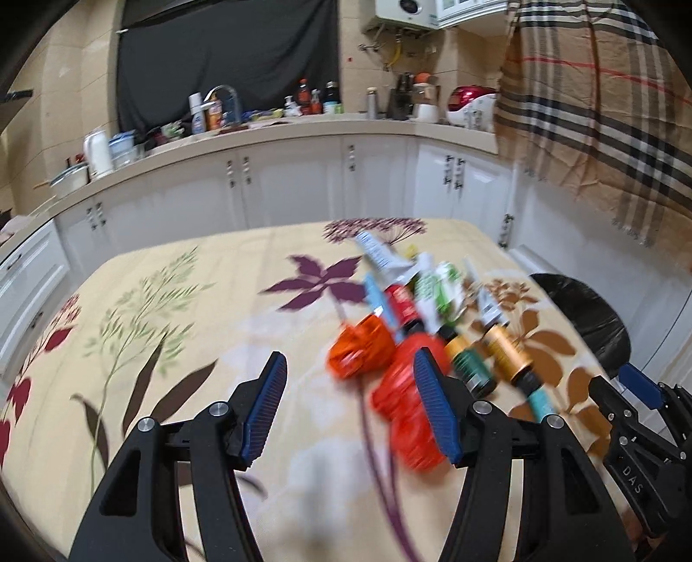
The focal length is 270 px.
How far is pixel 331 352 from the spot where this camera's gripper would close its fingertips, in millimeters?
65

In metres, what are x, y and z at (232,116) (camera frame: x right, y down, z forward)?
(-0.665, -0.980, 1.159)

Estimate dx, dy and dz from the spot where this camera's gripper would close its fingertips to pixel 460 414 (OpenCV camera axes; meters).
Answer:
(0.036, 0.006, -0.057)

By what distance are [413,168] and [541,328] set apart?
3.561 feet

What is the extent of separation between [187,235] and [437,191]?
1.107 m

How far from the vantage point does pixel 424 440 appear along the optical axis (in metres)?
0.120

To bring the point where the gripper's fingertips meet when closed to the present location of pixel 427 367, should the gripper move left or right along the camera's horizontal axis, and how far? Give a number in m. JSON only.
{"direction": "right", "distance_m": 0.032}

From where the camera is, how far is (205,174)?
89.6 cm

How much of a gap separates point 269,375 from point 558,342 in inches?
10.64

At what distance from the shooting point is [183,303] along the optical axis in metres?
0.273

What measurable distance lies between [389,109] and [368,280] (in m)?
1.489

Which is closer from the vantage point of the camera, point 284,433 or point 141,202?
point 284,433

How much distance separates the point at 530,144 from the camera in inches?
17.90

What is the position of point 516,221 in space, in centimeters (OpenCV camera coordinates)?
(47.8, -19.7, 63.5)

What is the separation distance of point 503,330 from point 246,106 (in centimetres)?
168.5

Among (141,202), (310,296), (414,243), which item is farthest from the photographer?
(141,202)

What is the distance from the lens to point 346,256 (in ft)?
1.146

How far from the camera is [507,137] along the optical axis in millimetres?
502

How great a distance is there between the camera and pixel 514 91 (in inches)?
16.75

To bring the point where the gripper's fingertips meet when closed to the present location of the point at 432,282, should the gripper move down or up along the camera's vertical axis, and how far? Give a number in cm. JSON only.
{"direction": "up", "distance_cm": 4.3}

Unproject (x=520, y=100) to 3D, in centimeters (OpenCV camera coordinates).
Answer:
(42.8, -47.6, 43.2)

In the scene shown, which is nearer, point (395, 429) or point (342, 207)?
point (395, 429)

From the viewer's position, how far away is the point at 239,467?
6.0cm

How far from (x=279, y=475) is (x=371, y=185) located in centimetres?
116.3

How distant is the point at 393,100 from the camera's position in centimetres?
122.6

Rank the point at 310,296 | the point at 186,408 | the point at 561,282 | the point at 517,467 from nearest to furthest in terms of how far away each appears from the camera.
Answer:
the point at 517,467, the point at 186,408, the point at 310,296, the point at 561,282
